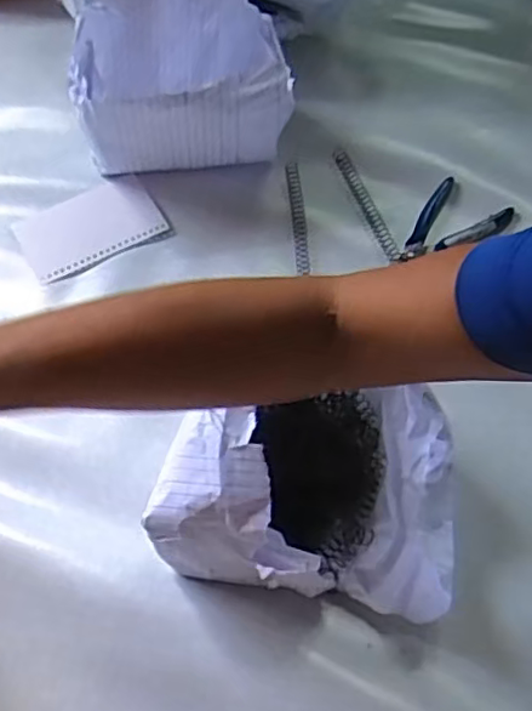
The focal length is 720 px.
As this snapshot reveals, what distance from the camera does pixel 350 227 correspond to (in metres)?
0.711

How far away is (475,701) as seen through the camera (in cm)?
45.4

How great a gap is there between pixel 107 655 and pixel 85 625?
0.082ft

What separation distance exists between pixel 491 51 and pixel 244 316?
67.6 centimetres

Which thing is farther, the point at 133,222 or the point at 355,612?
the point at 133,222

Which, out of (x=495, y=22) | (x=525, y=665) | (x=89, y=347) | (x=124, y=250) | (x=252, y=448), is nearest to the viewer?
(x=89, y=347)

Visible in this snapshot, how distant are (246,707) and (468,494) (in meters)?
0.212

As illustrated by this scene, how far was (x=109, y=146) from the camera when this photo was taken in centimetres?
65.7

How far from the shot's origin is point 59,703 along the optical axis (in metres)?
0.452

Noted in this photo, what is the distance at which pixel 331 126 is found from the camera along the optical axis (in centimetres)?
75.5

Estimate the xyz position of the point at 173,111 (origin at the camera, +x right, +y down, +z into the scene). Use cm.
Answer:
(-8.0, -21.1, 62.2)

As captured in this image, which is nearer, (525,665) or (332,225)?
(525,665)

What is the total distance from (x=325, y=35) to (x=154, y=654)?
2.202ft

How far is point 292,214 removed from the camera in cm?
69.7

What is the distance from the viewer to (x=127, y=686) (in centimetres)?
45.2

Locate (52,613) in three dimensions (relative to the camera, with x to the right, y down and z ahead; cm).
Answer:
(-14.3, 17.3, 47.7)

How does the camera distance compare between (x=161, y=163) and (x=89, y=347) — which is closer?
(x=89, y=347)

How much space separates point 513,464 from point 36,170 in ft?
1.735

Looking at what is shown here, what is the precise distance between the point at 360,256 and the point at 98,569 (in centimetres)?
38.9

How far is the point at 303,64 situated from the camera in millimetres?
796

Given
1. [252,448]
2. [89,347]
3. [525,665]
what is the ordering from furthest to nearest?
[525,665] > [252,448] > [89,347]

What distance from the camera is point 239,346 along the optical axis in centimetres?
33.9

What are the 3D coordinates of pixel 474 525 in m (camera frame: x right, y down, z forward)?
(0.148, 0.121, 0.513)
